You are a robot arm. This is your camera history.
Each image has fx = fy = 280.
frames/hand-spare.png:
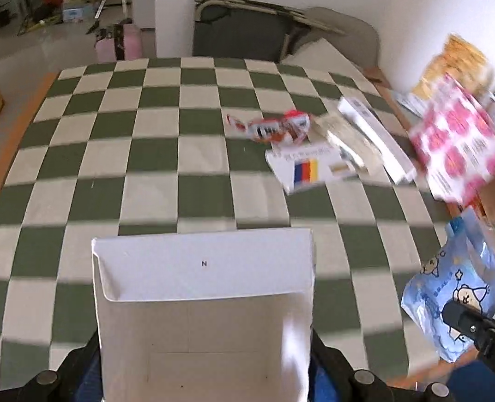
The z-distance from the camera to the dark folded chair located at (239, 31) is 108.7 cm.
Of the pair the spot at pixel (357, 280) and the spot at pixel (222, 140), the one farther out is the spot at pixel (222, 140).
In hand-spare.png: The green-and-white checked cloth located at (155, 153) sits 41.8 cm from the camera.
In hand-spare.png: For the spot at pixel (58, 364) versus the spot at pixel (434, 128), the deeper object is the spot at pixel (434, 128).
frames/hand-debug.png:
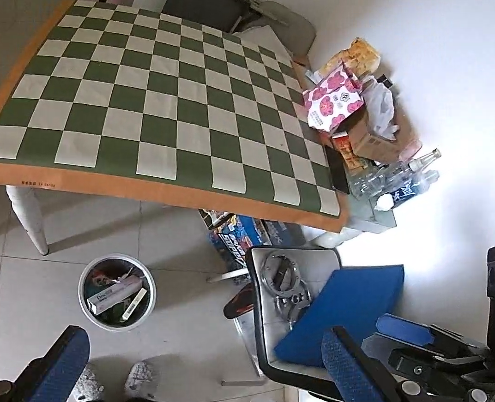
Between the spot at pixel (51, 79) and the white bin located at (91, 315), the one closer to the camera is the spot at pixel (51, 79).
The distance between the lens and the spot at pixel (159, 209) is 127.2 cm.
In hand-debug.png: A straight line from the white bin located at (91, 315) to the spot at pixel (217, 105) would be 69.2 cm long.
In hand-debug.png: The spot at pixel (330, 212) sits 72.7 cm from the camera.
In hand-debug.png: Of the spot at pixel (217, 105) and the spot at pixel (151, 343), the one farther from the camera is the spot at pixel (151, 343).
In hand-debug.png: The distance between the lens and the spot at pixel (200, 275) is 123.8 cm.
